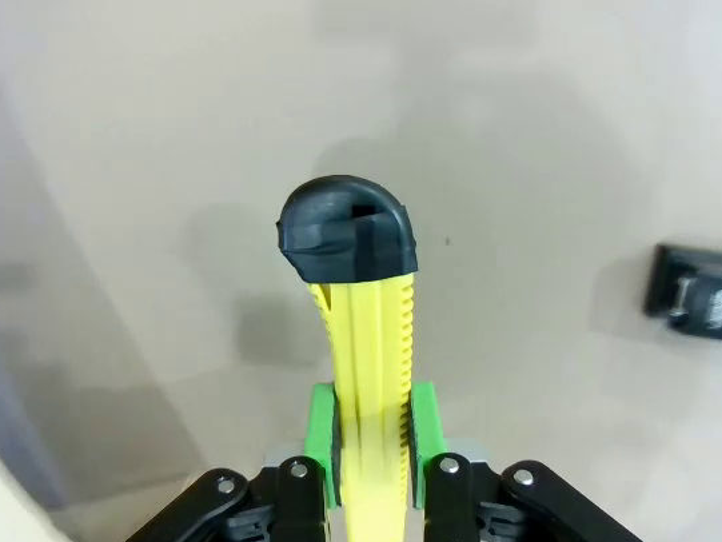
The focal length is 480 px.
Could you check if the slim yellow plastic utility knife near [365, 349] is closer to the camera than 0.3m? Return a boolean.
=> True
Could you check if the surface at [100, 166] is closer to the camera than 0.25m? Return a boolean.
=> True
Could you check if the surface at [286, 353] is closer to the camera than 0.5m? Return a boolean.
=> True
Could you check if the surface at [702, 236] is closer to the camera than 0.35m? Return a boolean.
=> True
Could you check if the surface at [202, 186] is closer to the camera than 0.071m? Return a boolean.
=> False
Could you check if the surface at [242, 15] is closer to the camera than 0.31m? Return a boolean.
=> True
